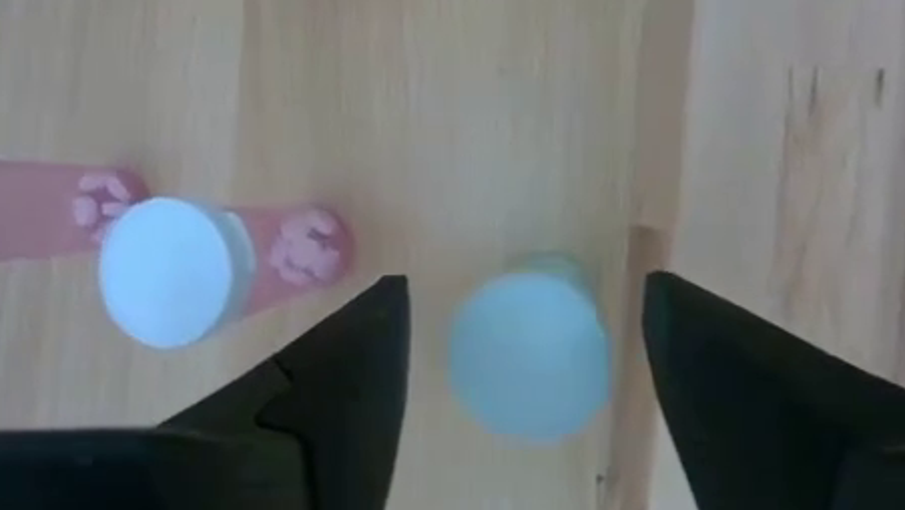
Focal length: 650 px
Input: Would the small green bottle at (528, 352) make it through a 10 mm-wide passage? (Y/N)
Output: N
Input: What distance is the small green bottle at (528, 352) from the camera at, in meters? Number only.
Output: 0.093
